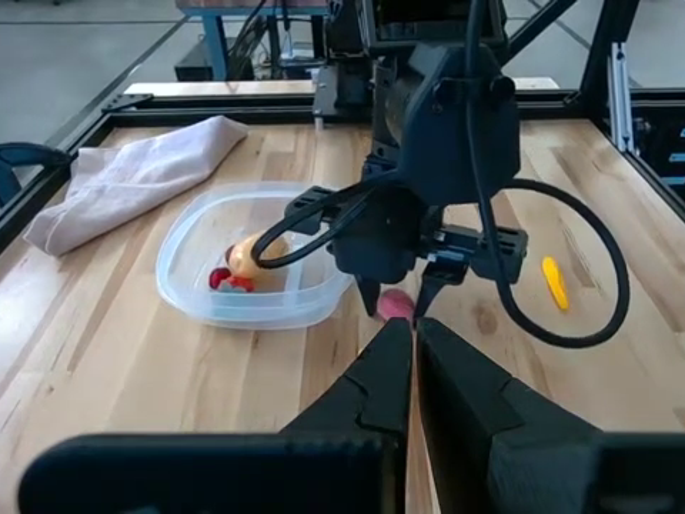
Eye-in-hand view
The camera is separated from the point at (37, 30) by 445 cm.
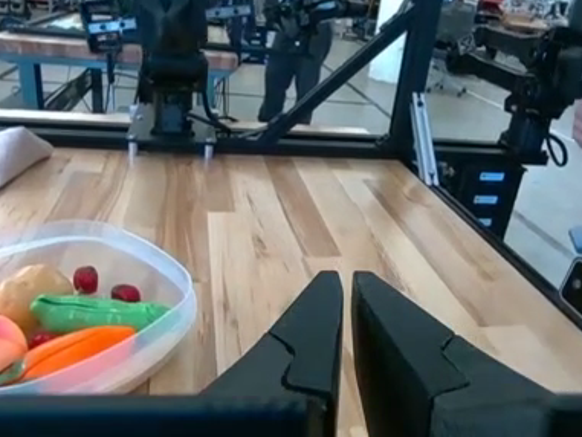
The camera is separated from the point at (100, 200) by 56 cm.
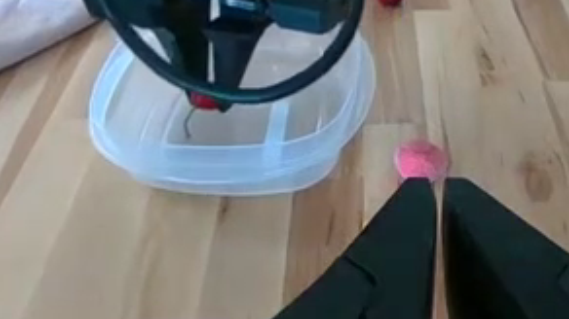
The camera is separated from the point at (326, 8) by 33 cm.
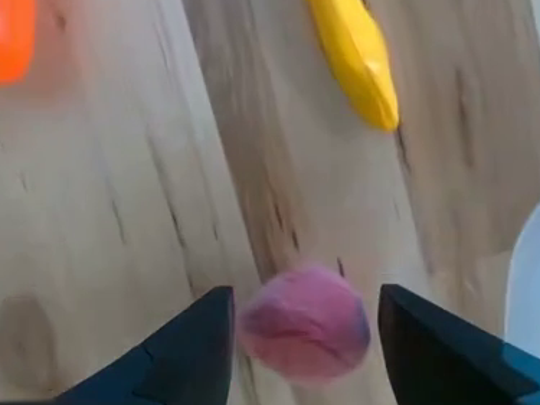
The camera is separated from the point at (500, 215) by 13 cm.
